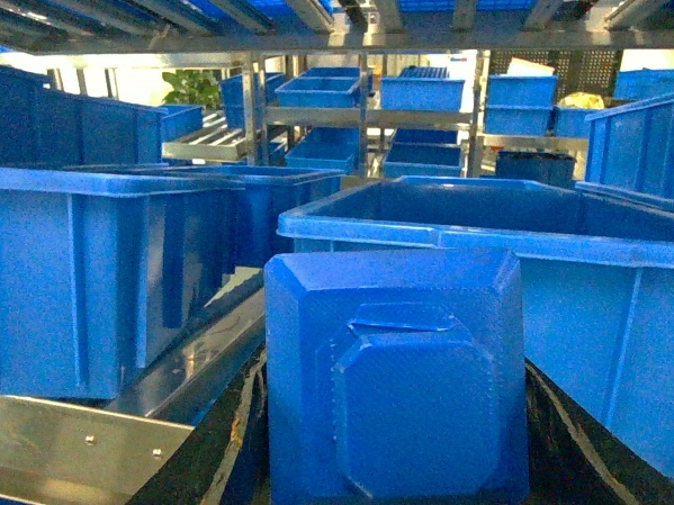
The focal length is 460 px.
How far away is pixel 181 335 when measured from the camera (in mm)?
469

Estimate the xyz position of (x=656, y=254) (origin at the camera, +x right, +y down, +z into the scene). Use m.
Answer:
(0.190, 0.001, 0.268)

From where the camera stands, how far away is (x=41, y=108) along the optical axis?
2.958ft

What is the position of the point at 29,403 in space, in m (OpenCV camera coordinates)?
(-0.232, 0.115, 0.351)

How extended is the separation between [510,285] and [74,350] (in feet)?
1.149

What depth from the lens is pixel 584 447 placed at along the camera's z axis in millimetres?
66

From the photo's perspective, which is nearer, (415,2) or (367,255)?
(367,255)

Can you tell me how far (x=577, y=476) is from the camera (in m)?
0.066

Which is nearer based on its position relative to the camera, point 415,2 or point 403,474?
point 403,474

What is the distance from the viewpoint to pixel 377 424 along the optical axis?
0.225 feet

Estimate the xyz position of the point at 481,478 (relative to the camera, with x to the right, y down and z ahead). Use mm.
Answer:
(23, 36, 71)

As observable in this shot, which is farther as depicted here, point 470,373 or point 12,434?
point 12,434

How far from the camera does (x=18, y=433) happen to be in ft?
1.155

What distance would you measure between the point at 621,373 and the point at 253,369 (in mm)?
311

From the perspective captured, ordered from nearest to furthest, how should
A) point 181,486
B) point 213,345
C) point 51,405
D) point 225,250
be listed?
point 181,486
point 51,405
point 213,345
point 225,250

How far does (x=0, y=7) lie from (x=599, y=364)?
1336 millimetres

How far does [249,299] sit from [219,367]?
0.657ft

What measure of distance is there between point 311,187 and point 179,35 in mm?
677

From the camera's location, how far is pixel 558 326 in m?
0.303

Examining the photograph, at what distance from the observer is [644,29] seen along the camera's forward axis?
3.098ft

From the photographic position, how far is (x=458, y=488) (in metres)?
0.070

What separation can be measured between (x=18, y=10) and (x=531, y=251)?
4.026ft

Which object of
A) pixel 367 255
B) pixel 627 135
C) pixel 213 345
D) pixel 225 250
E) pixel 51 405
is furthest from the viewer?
pixel 627 135
